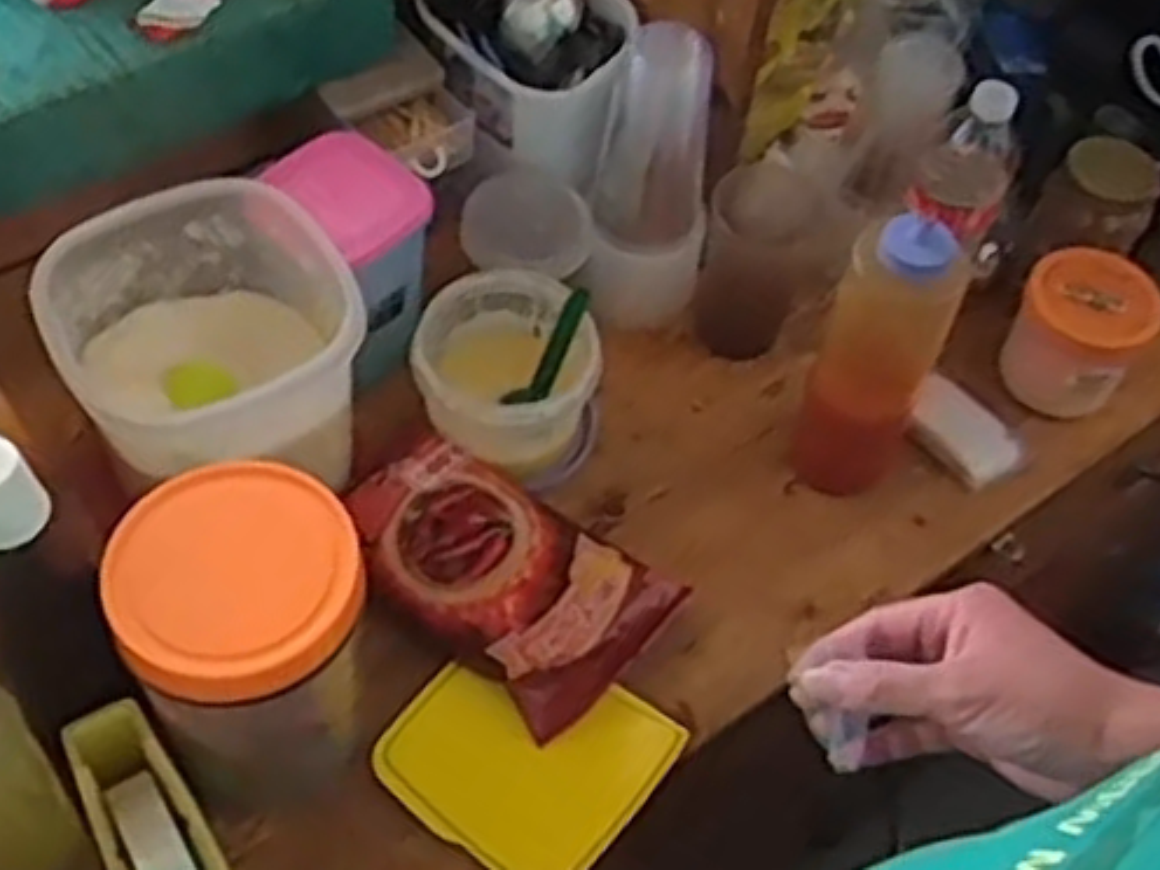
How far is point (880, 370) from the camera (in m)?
0.843
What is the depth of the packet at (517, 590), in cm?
86.4
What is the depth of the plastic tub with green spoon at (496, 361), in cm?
92.5
